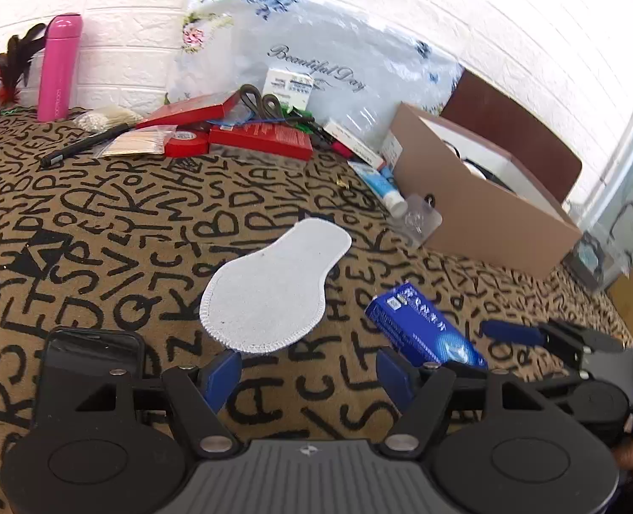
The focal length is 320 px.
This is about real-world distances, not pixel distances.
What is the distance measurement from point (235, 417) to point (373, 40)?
1.828ft

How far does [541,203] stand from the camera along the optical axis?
0.500 m

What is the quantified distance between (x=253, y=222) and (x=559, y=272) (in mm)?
641

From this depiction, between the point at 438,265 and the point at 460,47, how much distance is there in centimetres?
45.6

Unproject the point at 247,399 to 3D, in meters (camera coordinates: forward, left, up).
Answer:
(0.176, 0.042, -0.087)

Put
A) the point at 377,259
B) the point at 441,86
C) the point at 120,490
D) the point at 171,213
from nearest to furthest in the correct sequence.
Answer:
1. the point at 120,490
2. the point at 171,213
3. the point at 377,259
4. the point at 441,86

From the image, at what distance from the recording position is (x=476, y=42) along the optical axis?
46.1 centimetres

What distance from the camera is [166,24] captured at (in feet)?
1.251

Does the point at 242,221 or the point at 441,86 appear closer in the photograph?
the point at 242,221

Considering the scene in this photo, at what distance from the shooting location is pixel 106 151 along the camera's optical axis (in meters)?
0.312

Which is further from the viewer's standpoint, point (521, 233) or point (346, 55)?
point (346, 55)

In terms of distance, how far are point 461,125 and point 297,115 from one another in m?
0.337

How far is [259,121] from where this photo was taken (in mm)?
432

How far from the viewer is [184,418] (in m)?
0.064

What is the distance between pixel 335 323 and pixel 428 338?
7.8cm

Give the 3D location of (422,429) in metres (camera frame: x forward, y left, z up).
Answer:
(0.062, -0.025, -0.039)

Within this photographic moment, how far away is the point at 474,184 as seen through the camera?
12.88 inches

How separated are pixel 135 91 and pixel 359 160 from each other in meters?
0.433

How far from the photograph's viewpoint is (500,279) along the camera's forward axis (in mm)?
405

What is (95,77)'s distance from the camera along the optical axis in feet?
1.331

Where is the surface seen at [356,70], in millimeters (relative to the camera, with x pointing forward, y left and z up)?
(475, -70, 324)

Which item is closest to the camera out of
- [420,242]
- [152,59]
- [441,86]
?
[420,242]
